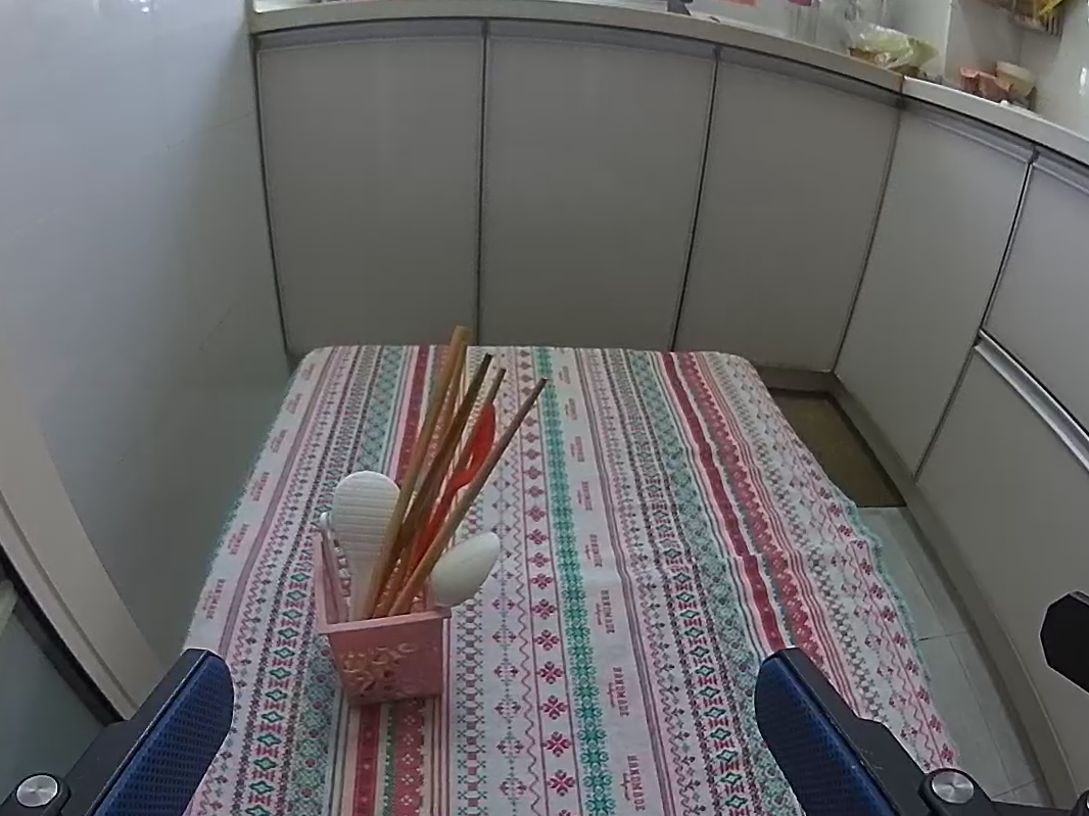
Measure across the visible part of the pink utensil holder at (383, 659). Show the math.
Actual size ≈ 7.6 cm
Edge pixels: (316, 624), (446, 624)
Size in pixels = 446 − 316 = 130 px
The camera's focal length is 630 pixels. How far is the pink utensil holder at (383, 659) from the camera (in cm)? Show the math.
Depth = focal length × actual size / size in pixels = 630 × 7.6 / 130 = 36.8 cm
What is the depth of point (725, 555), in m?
0.530
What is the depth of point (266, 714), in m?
0.391
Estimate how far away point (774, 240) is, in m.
1.091
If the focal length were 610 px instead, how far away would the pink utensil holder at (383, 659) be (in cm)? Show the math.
Depth = focal length × actual size / size in pixels = 610 × 7.6 / 130 = 35.7 cm
